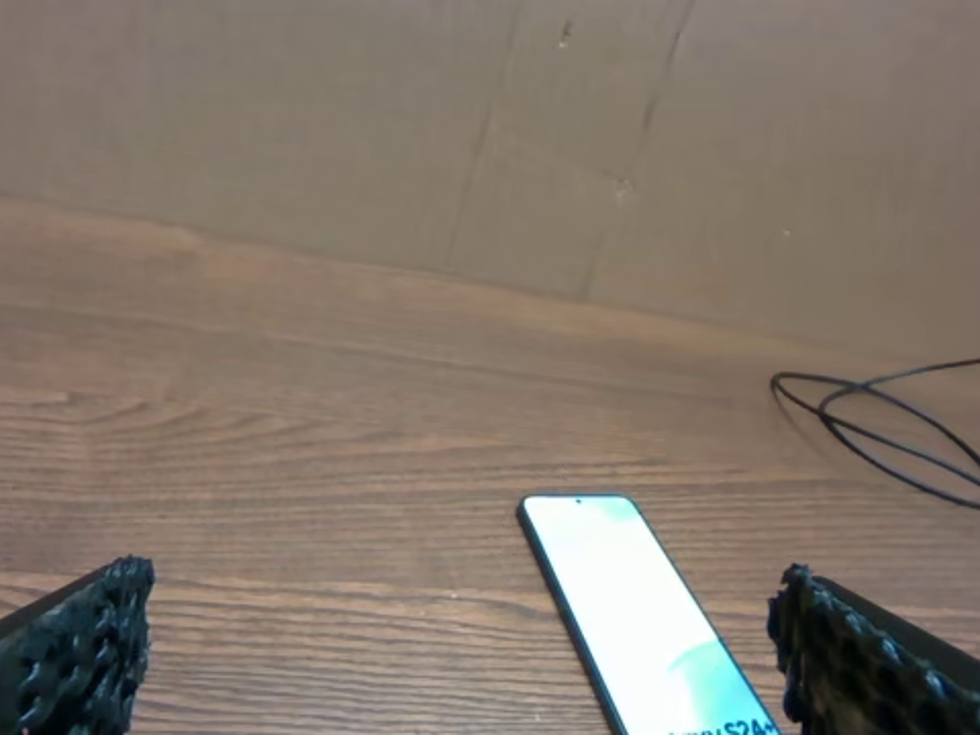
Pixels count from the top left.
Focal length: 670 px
Question: what in-plane offset gets the end effector aligned with the phone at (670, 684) in the wrist cam view
Answer: 8.8 cm right, then 17.9 cm down

Question: What forward advance puts the fingertips level with the phone?
Answer: approx. 12.8 cm

